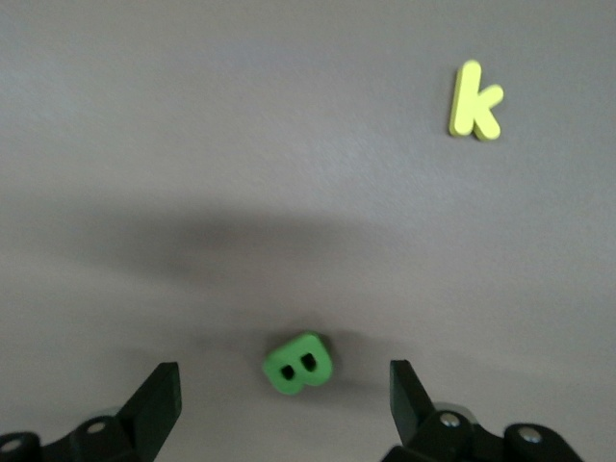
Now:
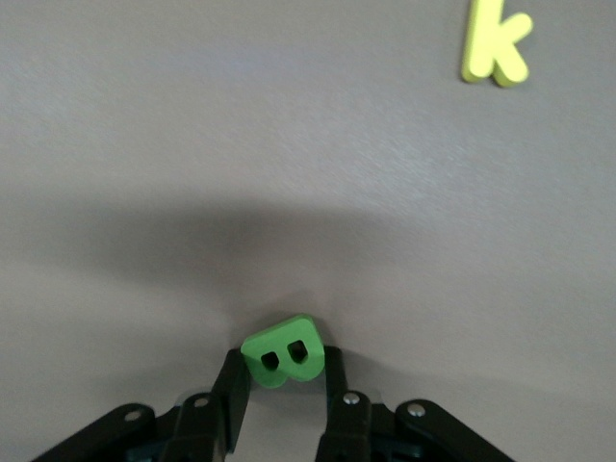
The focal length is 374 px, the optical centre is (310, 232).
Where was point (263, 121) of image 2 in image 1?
[288, 163]
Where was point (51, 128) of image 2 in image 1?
[116, 164]
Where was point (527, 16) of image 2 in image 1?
[500, 88]
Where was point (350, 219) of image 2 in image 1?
[357, 244]
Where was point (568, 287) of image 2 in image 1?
[533, 303]
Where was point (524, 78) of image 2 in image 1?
[497, 135]
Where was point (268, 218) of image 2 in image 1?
[290, 241]
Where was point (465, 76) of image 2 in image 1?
[451, 132]
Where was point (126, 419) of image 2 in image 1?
on the gripper
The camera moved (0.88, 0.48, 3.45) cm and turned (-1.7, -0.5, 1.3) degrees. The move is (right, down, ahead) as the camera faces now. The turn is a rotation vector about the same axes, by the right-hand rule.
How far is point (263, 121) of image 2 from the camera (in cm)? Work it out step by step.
Match in image 1: (288, 163)
Lens distortion: small
Without the rotation = (288, 163) rotated by (1.7, 0.5, -1.3) degrees = (289, 152)
Disparity in y = 152 - 121 = 31 px
Pixels from centre = 152 - 232 = -80 px
Depth = (focal length * move down - pixels from centre * move ahead) / disparity = (374 * 0.48 - (-80) * 3.45) / 31 = (179.52 - (-276)) / 31 = 455.52 / 31 = 14.7 cm
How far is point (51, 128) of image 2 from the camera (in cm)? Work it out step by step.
Match in image 1: (116, 164)
Lens distortion: small
Without the rotation = (116, 164) rotated by (1.7, 0.5, -1.3) degrees = (117, 157)
Disparity in x = 117 - 51 = 66 px
Pixels from centre = 117 - 310 = -193 px
Depth = (focal length * move right - pixels from centre * move ahead) / disparity = (374 * 0.88 - (-193) * 3.45) / 66 = (329.12 - (-665.85)) / 66 = 994.97 / 66 = 15.1 cm
